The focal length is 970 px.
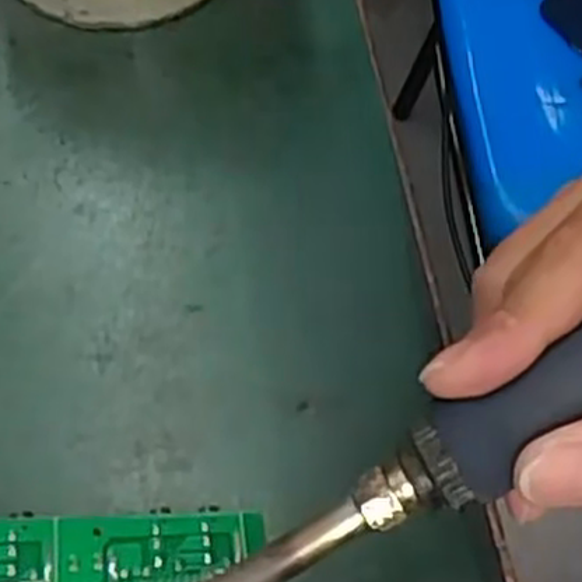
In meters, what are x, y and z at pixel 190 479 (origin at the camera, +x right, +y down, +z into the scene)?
(-0.024, 0.046, 0.250)

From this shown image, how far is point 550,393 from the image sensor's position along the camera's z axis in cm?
20.6

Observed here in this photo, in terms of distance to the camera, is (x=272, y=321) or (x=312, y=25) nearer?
(x=272, y=321)

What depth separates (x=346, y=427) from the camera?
253mm

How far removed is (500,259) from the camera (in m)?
0.241

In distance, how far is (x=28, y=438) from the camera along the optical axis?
25.4 cm

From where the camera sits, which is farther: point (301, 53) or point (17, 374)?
point (301, 53)

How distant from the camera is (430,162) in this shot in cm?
114.3

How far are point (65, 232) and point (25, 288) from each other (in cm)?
2.0

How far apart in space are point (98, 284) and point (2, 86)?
0.076 m

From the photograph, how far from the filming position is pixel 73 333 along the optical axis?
0.869ft

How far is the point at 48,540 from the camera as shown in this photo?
222 mm

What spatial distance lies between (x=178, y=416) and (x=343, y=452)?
43 millimetres

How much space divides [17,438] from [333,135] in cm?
12.2

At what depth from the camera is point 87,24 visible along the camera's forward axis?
0.986ft

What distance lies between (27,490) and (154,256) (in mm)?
68

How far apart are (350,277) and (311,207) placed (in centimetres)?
2.5

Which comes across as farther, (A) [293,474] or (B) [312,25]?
(B) [312,25]

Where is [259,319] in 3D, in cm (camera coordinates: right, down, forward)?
(-0.8, 0.7, 26.6)

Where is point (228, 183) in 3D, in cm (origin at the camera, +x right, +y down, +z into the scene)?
(-1.8, -3.2, 28.3)

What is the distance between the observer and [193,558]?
0.232 m
